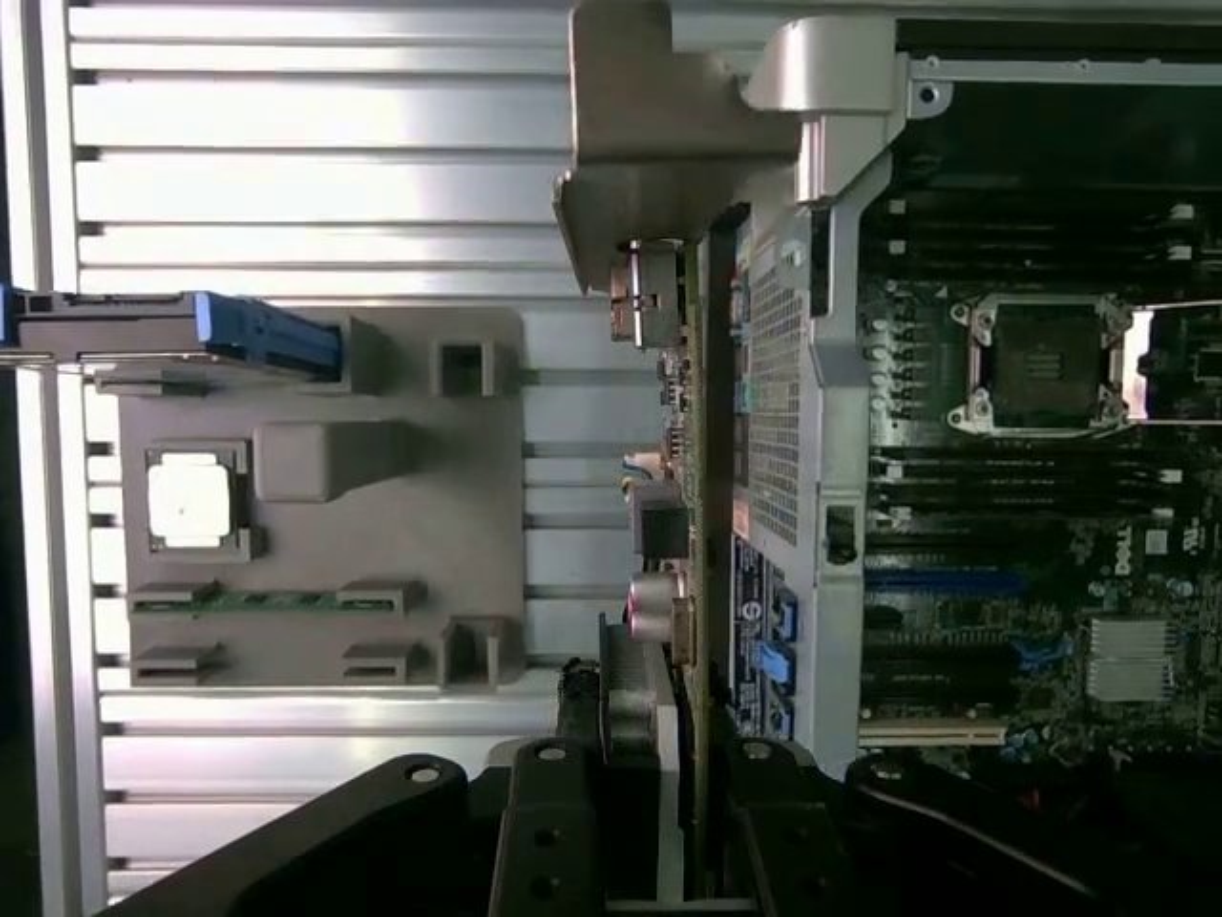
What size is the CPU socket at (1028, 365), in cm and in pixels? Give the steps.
Actual span ≈ 8.2 cm
Opposite edges: (968, 364), (1121, 368)
Span in pixels = sqrt((1121 - 968)^2 + (368 - 364)^2) = 153 px
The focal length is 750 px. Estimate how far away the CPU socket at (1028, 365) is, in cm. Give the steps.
Distance = focal length * actual span / span in pixels = 750 * 8.2 / 153 = 40.2 cm
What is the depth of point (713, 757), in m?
0.113
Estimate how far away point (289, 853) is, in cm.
8.1
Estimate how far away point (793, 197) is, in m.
0.264
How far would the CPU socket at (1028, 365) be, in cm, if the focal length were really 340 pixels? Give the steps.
Distance = focal length * actual span / span in pixels = 340 * 8.2 / 153 = 18.2 cm
